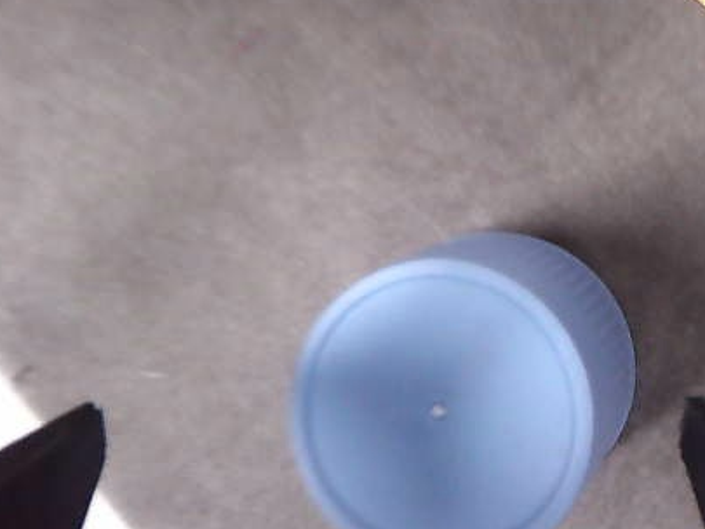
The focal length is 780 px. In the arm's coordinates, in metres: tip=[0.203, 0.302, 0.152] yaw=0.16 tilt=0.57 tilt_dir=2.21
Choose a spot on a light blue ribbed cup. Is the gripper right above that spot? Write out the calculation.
Light blue ribbed cup: at (469, 374)
Going straight down, the gripper lands at: (427, 415)
Error right in the picture ≈ 0.007 m
Error up in the picture ≈ 0.008 m
Picture right, in the arm's axes = (cos(yaw), sin(yaw)) = (cos(0.16), sin(0.16)) = (0.987, 0.159)
Picture up, in the arm's axes = (-sin(yaw), cos(yaw)) = (-0.159, 0.987)
Move = error right × picture right + error up × picture up = 0.007 × (0.987, 0.159) + 0.008 × (-0.159, 0.987) = (0.006, 0.009) m
Target = tip + move = (0.203, 0.302) + (0.006, 0.009) = (0.209, 0.311) m
Distance to move = √(0.006² + 0.009²) = 0.011 m
Lined up (within 0.02 m)? 0.011 < 0.02, so yes
